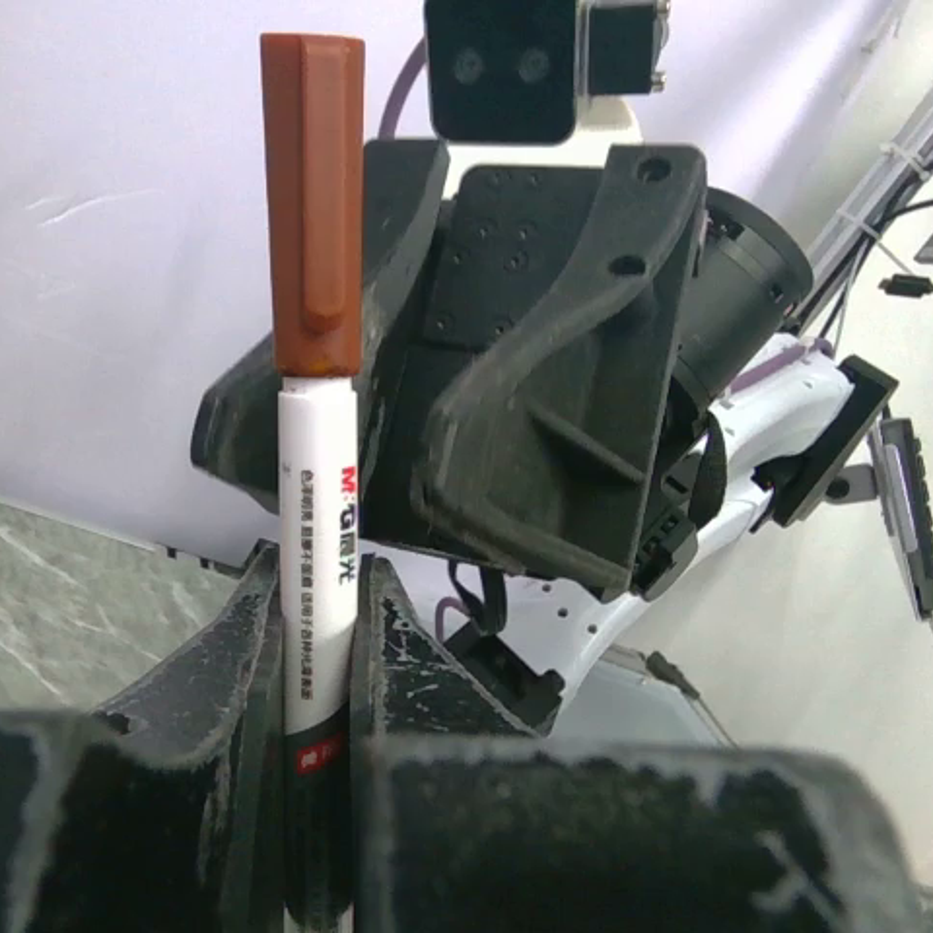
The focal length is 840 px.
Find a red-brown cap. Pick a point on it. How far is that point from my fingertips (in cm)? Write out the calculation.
Where the fingertips would meet: at (334, 570), depth ≈ 14.9 cm
Red-brown cap: at (311, 63), depth ≈ 9.1 cm
Ahead = object depth − fingertip depth = 9.1 − 14.9 = -5.8 cm
Right of the fingertips ≈ 0.0 cm
Down from the fingertips ≈ -6.2 cm
Straight-line distance = √(ahead² + right² + down²) = √((-5.8)² + 0.0² + (-6.2)²) = 8.5 cm
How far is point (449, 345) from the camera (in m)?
0.20
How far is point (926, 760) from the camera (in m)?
1.72
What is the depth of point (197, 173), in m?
0.57
